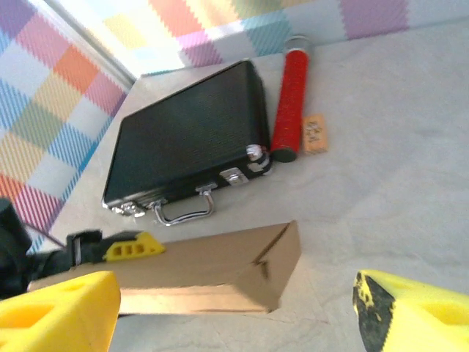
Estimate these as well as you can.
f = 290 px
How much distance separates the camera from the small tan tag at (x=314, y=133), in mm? 401 millimeters.
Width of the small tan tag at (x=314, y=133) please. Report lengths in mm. 33 millimeters.
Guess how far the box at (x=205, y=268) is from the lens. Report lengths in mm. 226 millimeters.
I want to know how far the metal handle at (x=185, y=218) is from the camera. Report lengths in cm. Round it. 45 centimeters.
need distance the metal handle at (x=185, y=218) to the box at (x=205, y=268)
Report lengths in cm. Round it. 23 centimeters.
